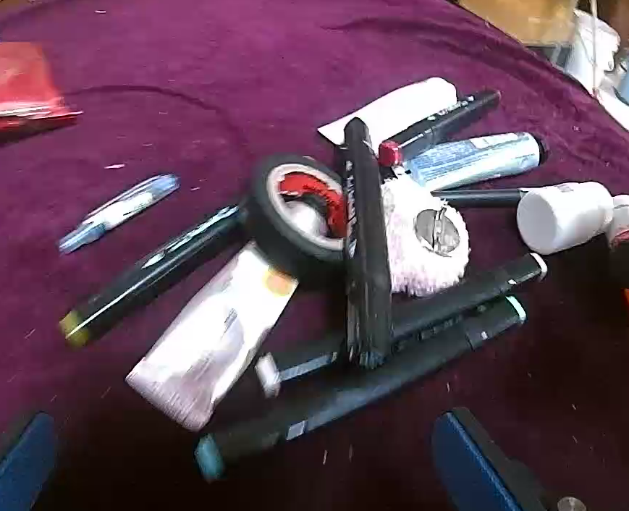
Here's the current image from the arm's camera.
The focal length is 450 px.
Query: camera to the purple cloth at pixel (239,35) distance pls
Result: Close to 35.0 cm.
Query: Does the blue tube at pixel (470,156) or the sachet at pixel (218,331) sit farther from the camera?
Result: The blue tube is deeper.
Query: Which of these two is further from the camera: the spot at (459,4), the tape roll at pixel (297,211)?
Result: My answer is the spot at (459,4).
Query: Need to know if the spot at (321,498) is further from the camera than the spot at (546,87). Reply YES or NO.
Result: NO
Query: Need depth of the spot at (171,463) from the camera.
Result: Depth: 14.1 cm.
